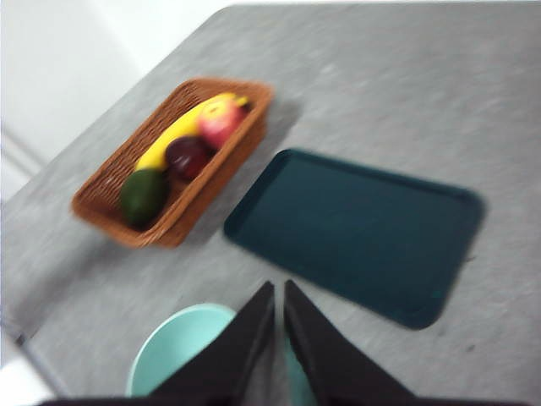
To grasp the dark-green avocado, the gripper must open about 6 centimetres.
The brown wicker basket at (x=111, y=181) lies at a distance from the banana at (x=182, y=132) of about 13 centimetres.
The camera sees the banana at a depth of 56 centimetres.
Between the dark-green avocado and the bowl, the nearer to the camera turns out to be the bowl.
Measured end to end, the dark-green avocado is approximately 8 centimetres.
